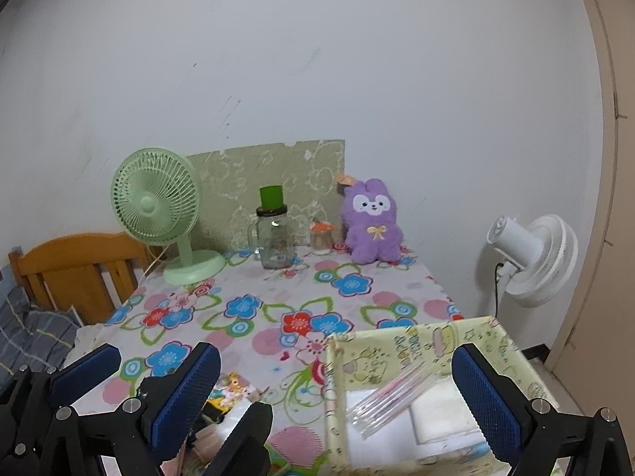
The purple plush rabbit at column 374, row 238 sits 62.6 cm from the camera.
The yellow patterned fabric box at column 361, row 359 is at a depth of 28.7 cm.
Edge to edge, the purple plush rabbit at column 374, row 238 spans 11.8 cm.
